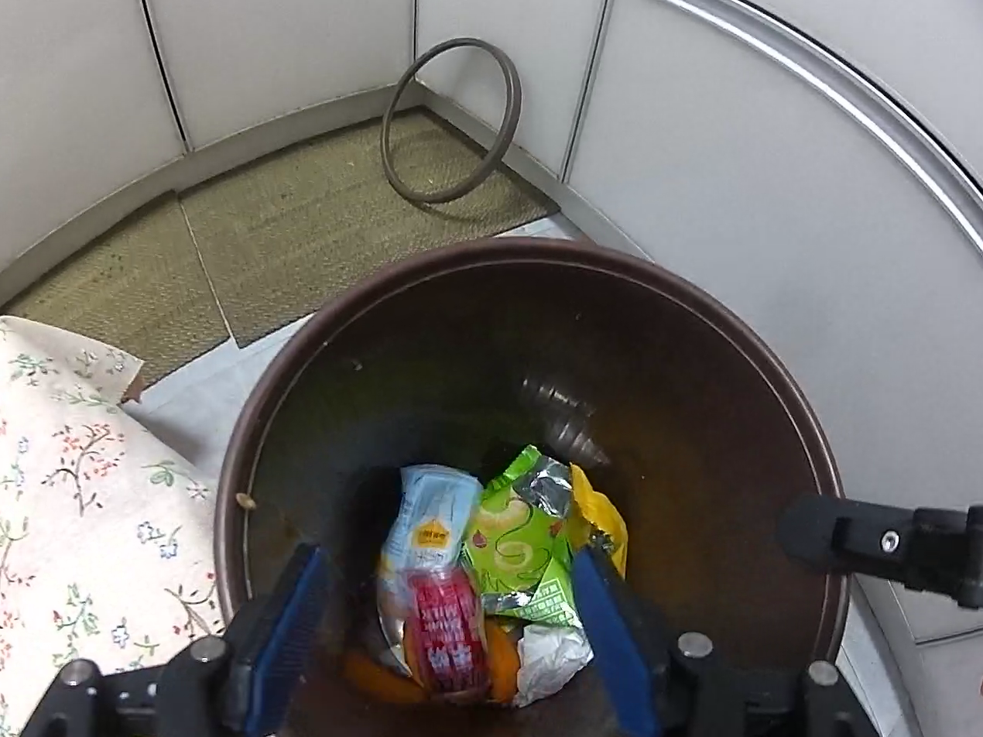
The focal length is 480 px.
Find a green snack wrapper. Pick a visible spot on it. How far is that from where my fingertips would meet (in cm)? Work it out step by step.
Where the fingertips would meet: pixel (447, 559), depth ≈ 13.1 cm
Green snack wrapper: pixel (518, 553), depth ≈ 33.7 cm
Forward = object depth − fingertip depth = 33.7 − 13.1 = 20.6 cm
Right of the fingertips ≈ 5.1 cm
Down from the fingertips ≈ 5.2 cm
Total distance = √(forward² + right² + down²) = √(20.6² + 5.1² + 5.2²) = 21.8 cm
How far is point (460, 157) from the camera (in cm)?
68.2
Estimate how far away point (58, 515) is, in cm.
16.7
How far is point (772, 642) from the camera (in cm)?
16.8
